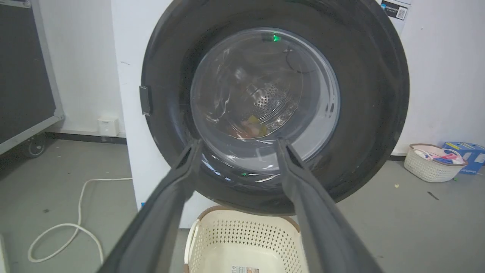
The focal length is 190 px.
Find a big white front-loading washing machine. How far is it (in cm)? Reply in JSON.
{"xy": [248, 72], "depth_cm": 44.1}
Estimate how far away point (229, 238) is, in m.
0.602
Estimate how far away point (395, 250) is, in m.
0.655
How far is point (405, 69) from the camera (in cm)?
30.5
